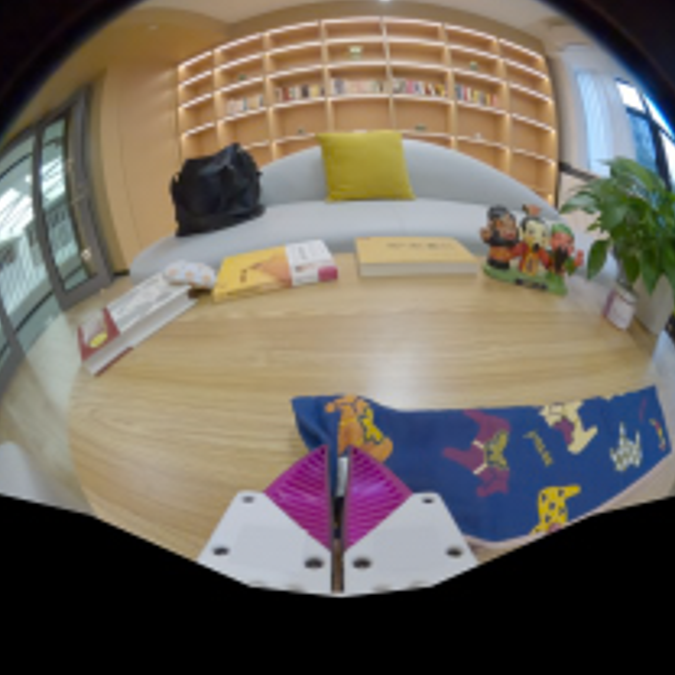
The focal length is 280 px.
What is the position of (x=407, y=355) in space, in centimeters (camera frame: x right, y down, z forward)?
(7.5, 1.9, 29.9)

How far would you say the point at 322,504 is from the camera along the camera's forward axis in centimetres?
9.2

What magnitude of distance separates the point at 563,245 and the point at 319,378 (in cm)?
46.0

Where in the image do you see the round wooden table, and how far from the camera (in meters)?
(238, 384), 0.281 meters

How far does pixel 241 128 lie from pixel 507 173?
9.047 ft

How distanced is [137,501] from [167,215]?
2887 mm

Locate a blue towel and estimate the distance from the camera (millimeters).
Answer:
(514, 455), 181 millimeters

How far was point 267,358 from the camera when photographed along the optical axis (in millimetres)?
312

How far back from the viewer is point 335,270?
44.4 centimetres

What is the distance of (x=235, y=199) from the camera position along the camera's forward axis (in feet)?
3.124

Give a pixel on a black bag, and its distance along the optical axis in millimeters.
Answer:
(215, 189), 870 millimeters

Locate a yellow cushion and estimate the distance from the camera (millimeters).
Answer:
(368, 167), 1114 millimeters

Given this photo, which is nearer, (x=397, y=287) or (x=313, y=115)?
(x=397, y=287)

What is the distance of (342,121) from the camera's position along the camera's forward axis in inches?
84.02

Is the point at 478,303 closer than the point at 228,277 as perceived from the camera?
Yes

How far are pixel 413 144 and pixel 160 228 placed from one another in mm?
2330

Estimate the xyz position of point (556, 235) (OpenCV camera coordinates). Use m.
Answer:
(0.386, -0.182, 0.362)

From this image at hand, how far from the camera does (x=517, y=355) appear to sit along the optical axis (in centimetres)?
28.3

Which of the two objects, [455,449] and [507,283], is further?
[507,283]

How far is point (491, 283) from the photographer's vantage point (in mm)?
417

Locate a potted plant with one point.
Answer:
(650, 222)

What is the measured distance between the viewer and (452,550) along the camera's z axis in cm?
6.5
